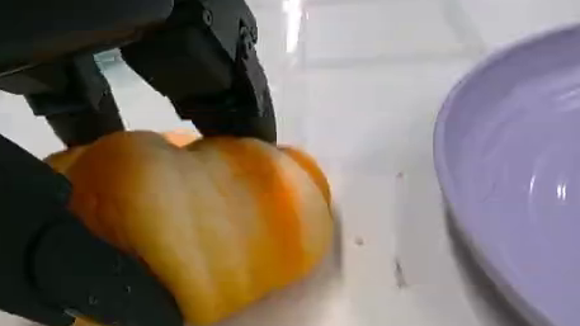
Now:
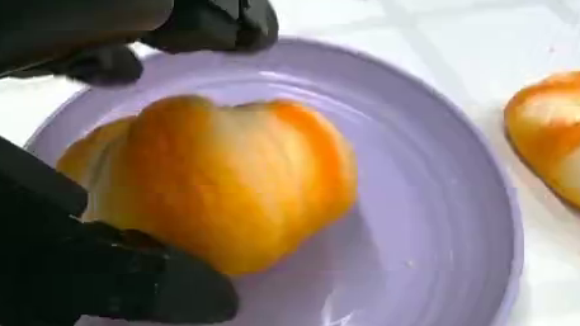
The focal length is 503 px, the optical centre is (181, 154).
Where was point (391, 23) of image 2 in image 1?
out of view
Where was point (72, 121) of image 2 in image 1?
[492, 92]
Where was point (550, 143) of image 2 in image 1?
out of view
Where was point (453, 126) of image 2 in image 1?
out of view
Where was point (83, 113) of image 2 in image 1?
[504, 85]
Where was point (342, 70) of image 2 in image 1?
out of view
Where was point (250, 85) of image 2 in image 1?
out of view
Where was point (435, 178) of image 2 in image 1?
out of view
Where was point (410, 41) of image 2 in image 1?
out of view
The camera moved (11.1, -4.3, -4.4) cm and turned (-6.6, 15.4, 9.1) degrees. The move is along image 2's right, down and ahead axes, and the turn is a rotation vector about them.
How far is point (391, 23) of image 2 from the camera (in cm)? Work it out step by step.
Match in image 1: out of view, so can't triangulate
Estimated depth ≈ 30.2 cm
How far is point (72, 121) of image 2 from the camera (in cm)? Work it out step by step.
Match in image 1: (492, 92)
Lens distortion: small
Corrected for the turn = (492, 92) rotated by (6.6, -15.4, -9.1) degrees = (318, 8)
Shift in x = 318 − 72 = 246 px
Pixels from centre = 318 − 181 = 137 px
Depth = (focal length × move right − pixels from centre × move ahead) / shift = (503 × 11.1 − 137 × (-4.4)) / 246 = (5583.3 − (-602.8)) / 246 = 6186.1 / 246 = 25.1 cm
